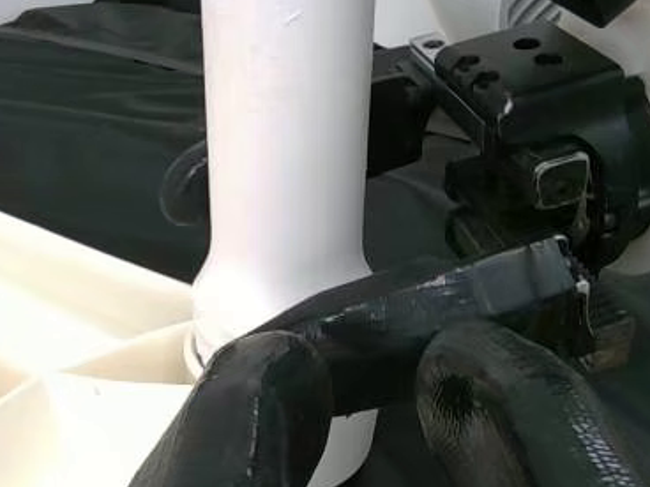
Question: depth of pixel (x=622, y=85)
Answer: Depth: 15 centimeters.

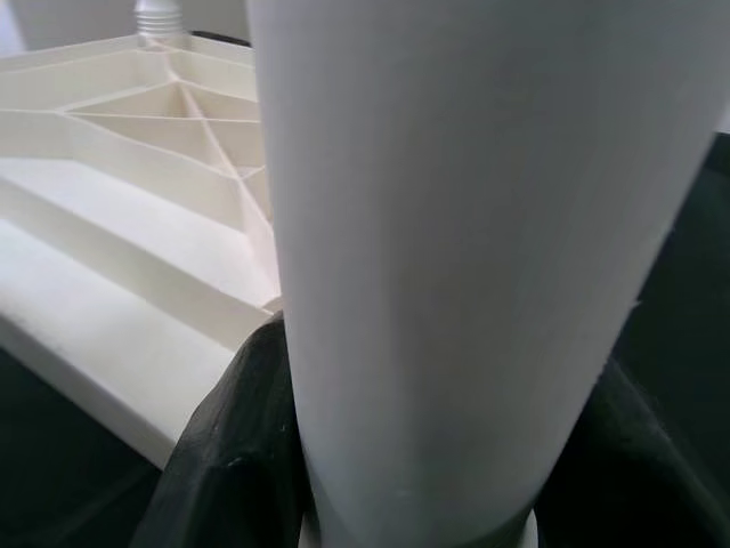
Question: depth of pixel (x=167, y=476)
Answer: Depth: 6 centimeters.

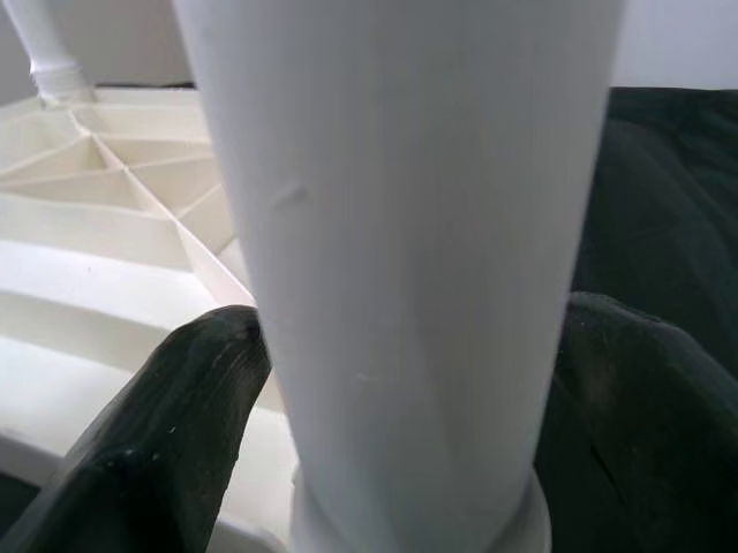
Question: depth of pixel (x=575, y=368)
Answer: Depth: 7 centimeters.

